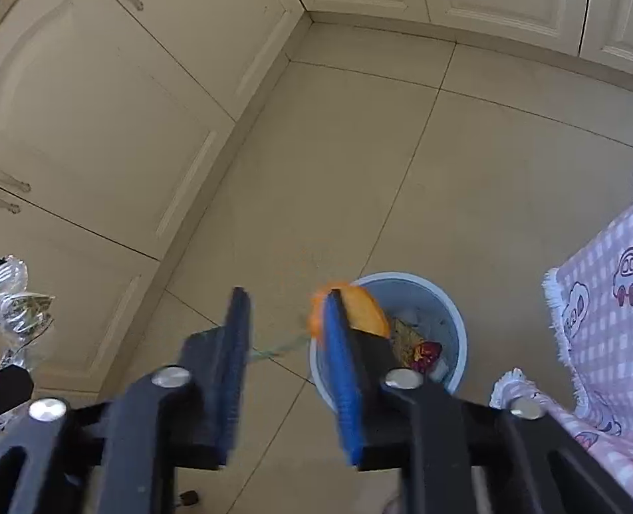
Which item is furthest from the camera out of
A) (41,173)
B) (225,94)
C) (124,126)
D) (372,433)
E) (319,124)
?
(319,124)

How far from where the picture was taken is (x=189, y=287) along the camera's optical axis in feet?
3.51

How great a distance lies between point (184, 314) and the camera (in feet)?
3.46

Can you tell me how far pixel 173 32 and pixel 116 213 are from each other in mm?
422

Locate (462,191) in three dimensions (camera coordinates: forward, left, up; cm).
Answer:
(88.3, -33.3, 14.1)

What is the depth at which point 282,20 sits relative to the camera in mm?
1026

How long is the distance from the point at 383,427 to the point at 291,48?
1.25m

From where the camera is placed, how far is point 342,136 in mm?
1029

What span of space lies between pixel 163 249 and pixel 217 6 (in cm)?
62.6

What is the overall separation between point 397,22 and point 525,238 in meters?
0.68

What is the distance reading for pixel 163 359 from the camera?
104.3 centimetres

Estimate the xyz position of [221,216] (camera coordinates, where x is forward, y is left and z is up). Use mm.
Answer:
(1096, 260, 109)

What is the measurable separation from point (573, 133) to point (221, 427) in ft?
3.35

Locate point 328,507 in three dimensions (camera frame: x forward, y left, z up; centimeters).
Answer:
(79.6, -3.7, -56.6)

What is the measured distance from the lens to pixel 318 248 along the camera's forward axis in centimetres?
97.4

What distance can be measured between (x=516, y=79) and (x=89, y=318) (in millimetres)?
1221

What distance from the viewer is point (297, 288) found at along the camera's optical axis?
3.161 ft

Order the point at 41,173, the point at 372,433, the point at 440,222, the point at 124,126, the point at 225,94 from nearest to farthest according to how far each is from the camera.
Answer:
the point at 372,433
the point at 41,173
the point at 124,126
the point at 440,222
the point at 225,94

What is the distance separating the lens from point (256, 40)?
97.8 cm

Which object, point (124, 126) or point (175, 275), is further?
point (175, 275)

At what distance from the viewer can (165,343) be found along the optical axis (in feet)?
3.45

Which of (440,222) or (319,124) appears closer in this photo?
(440,222)

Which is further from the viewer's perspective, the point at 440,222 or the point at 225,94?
the point at 225,94
